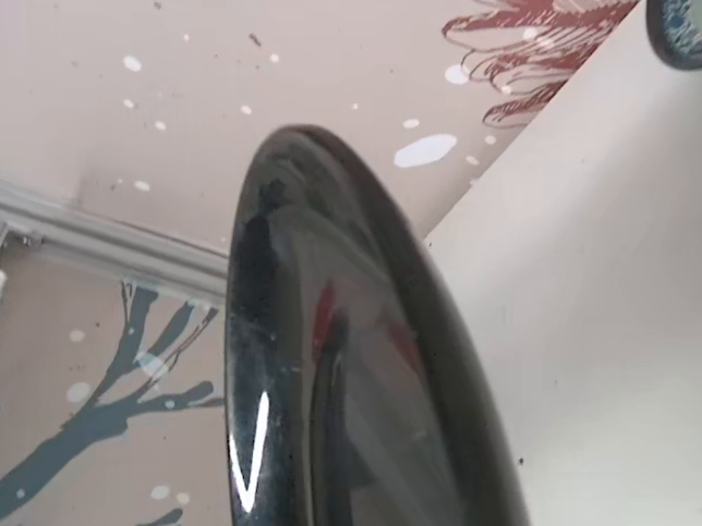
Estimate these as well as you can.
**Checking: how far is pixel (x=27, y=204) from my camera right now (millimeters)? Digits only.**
788

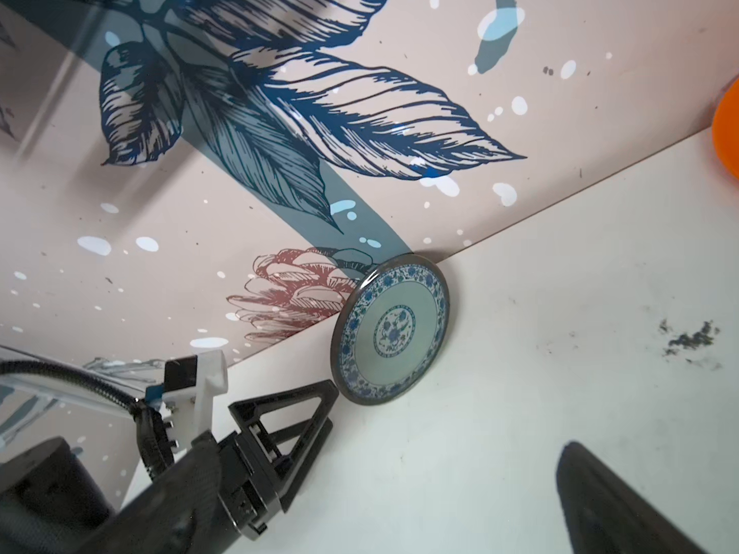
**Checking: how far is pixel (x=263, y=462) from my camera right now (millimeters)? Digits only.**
235

